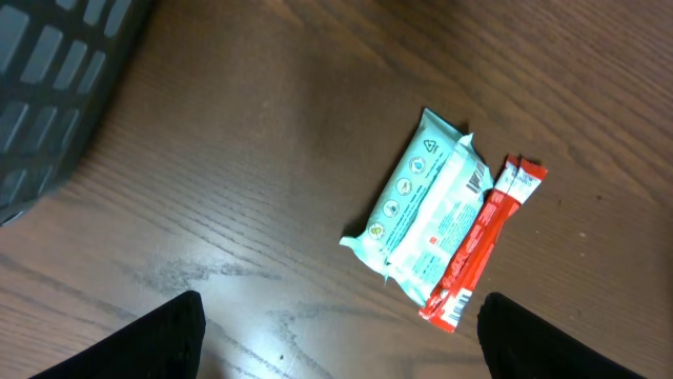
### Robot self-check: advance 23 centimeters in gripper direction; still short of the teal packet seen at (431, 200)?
Nope.

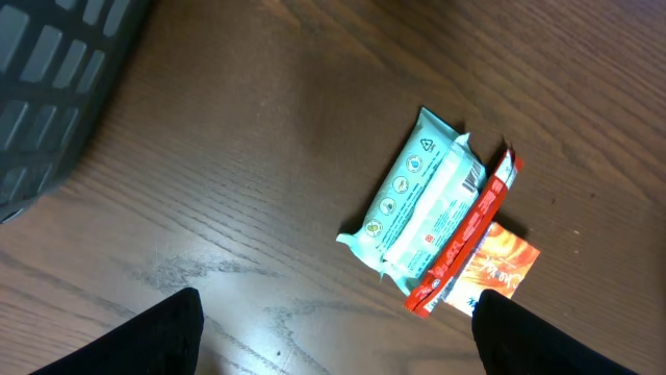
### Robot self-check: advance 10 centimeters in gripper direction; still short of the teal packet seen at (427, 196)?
Yep.

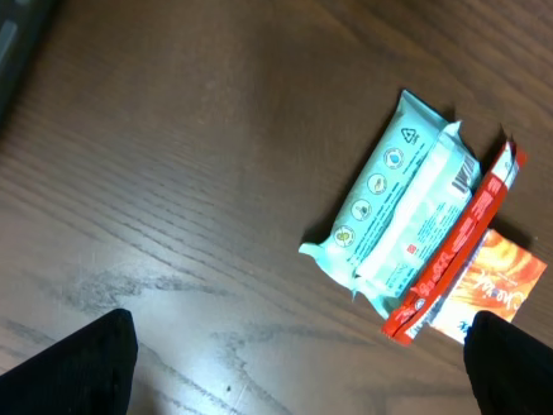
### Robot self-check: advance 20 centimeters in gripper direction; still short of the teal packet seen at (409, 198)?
Nope.

